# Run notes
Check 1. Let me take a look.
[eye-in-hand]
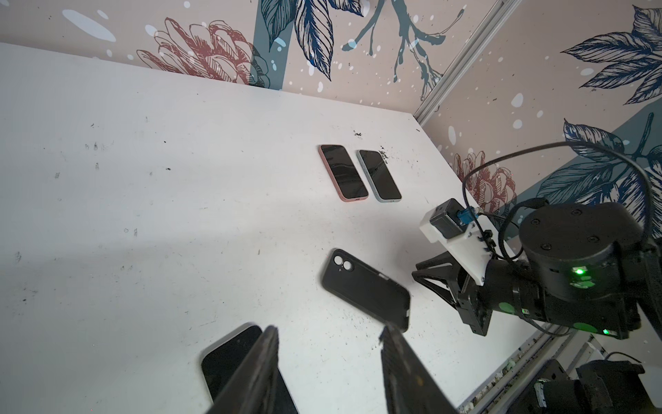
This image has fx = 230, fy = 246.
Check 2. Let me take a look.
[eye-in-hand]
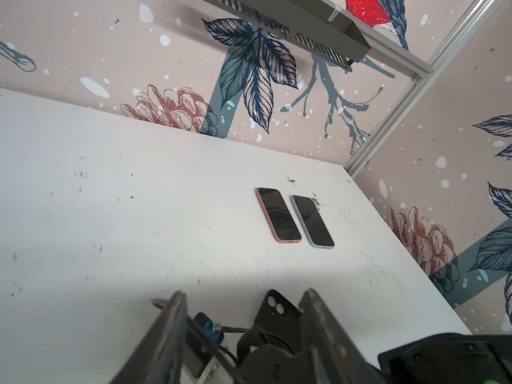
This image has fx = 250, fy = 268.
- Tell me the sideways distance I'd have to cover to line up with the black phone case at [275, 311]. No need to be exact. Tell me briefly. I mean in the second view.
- Close to 59 millimetres to the right.
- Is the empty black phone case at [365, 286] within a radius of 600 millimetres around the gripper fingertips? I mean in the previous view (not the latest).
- yes
